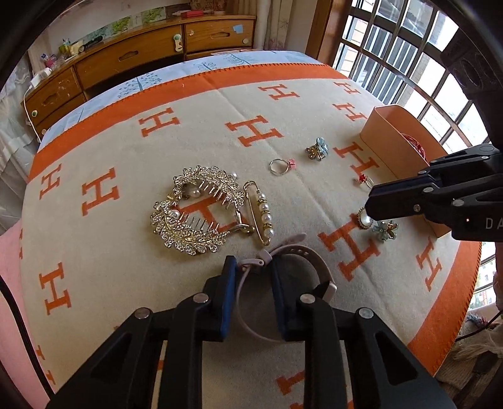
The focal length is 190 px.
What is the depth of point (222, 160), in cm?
16.9
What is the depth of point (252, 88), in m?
0.237
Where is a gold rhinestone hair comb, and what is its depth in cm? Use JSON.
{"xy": [192, 239], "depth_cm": 12.7}
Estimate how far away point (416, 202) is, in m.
0.084
